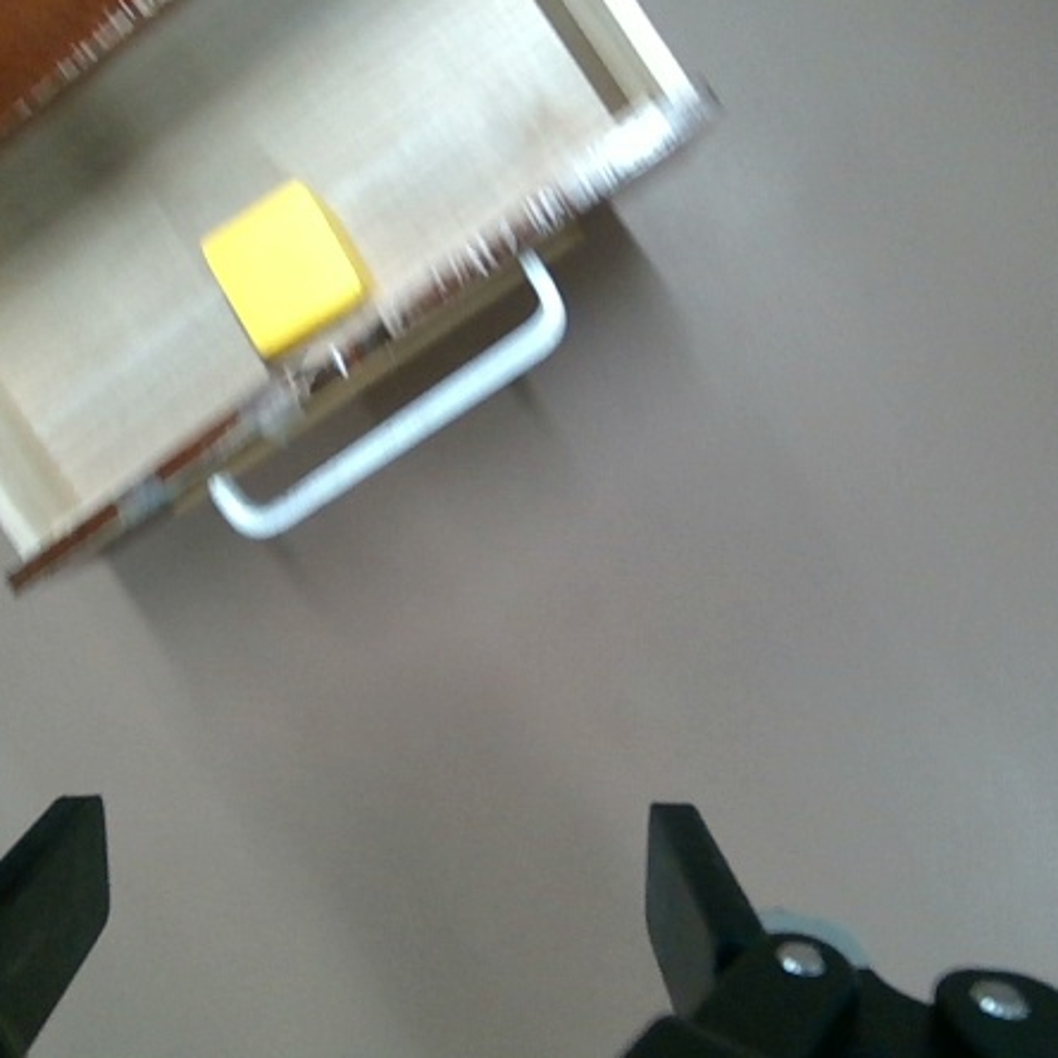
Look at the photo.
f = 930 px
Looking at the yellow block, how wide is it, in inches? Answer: Close to 2.1 inches.
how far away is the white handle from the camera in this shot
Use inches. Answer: Maybe 14.3 inches.
